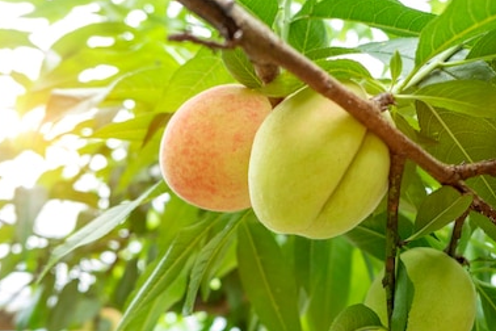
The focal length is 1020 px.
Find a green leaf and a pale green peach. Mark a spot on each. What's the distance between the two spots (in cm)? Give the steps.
Green leaf: pixel (156, 296), depth ~ 55.3 cm
Pale green peach: pixel (315, 168), depth ~ 43.8 cm
Difference in the image plane ~ 10.5 cm
Depth difference = 55.3 - 43.8 = 11.5 cm
Total distance = sqrt(difference in the image plane**2 + depth difference**2) = sqrt(10.5**2 + 11.5**2) = 15.6 cm
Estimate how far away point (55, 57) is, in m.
0.734
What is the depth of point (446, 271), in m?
0.509
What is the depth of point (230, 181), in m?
0.494
